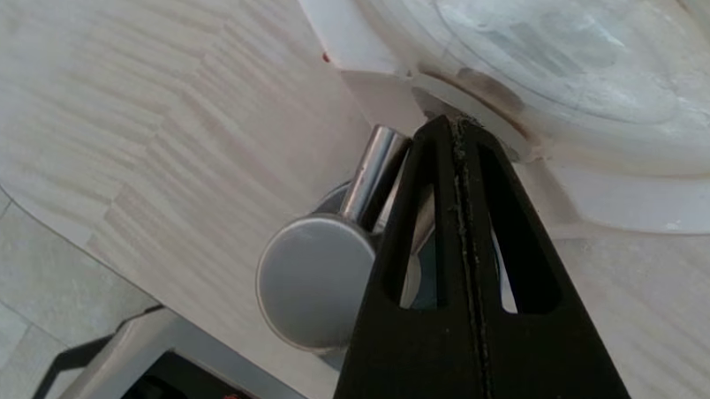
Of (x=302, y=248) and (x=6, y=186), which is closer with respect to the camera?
(x=302, y=248)

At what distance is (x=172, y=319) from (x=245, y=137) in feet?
2.093

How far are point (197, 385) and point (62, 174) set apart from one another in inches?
23.27

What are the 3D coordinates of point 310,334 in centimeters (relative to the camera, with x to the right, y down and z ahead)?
(-1.5, 4.6, 20.1)

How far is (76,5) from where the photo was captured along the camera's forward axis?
0.417 metres

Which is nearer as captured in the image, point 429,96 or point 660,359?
point 429,96

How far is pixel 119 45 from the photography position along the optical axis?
411 millimetres

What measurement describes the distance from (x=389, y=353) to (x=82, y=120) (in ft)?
1.289

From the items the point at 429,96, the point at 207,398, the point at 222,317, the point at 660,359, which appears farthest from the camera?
the point at 207,398

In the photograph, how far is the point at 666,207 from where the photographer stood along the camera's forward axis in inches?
4.82

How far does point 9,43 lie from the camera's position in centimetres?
42.3

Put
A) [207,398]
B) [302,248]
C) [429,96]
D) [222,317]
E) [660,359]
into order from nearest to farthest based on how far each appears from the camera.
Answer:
1. [429,96]
2. [302,248]
3. [660,359]
4. [222,317]
5. [207,398]

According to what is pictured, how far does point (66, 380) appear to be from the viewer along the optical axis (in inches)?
38.94

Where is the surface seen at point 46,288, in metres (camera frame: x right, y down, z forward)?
(-0.631, 0.180, 1.226)

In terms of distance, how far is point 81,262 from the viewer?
1.223m

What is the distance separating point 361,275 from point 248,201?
0.717 ft

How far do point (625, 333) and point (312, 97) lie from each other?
0.253 m

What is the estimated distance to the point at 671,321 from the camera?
13.46 inches

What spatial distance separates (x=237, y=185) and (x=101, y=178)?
0.098 metres

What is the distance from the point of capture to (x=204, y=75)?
400 mm

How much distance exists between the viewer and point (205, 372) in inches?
36.08

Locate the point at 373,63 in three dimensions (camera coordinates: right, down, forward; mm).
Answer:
(5, -32, 130)
